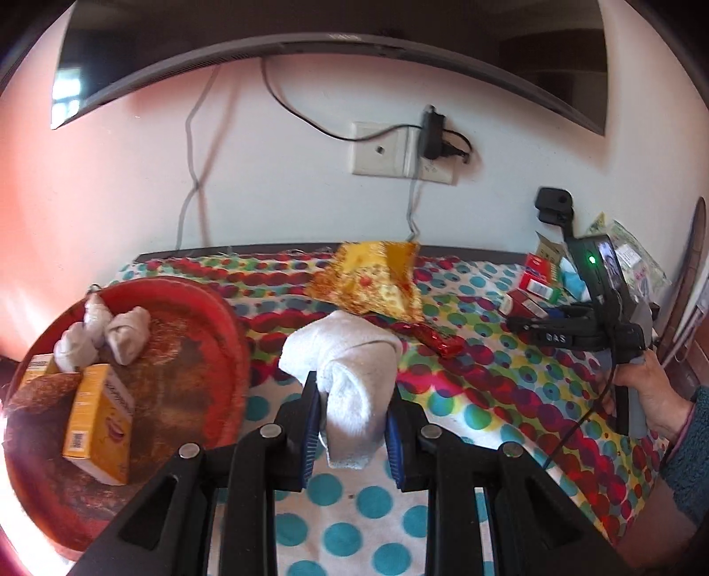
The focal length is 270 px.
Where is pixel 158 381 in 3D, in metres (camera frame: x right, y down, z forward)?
(-0.184, 0.073, 0.206)

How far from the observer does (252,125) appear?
327 millimetres

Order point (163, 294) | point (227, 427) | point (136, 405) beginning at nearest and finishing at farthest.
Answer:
point (227, 427) < point (136, 405) < point (163, 294)

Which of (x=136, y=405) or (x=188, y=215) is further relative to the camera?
(x=188, y=215)

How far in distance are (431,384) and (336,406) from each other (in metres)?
0.16

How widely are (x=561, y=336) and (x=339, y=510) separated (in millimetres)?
243

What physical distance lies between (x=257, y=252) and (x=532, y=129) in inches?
21.72

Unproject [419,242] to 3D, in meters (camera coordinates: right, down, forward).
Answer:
(0.127, -0.116, 0.480)

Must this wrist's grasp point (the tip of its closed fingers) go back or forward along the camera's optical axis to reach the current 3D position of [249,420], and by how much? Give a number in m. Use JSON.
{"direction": "forward", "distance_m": 0.061}

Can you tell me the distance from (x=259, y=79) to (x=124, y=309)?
0.38 meters

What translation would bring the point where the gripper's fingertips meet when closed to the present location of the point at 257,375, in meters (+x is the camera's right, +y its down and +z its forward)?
(-0.083, 0.028, 0.099)

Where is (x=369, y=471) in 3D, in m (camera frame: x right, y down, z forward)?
(0.013, 0.117, 0.166)

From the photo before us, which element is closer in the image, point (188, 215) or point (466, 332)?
point (466, 332)

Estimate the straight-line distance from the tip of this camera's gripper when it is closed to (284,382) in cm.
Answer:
11.5

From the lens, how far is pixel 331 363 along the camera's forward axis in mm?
98

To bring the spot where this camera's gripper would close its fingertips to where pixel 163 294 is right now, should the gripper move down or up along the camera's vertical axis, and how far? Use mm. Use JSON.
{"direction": "up", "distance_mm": 48}

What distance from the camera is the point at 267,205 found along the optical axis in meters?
0.41

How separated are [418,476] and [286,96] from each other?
0.45m

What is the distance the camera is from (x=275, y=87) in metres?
0.29

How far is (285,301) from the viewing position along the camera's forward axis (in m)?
0.31

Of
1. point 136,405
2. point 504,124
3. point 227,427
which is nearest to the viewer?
point 227,427

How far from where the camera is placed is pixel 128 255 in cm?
41.9

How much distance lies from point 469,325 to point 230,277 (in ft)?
1.05

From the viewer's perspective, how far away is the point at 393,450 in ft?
0.25

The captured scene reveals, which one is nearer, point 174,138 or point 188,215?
point 174,138

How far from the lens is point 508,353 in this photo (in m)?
0.26

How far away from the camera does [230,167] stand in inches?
14.28
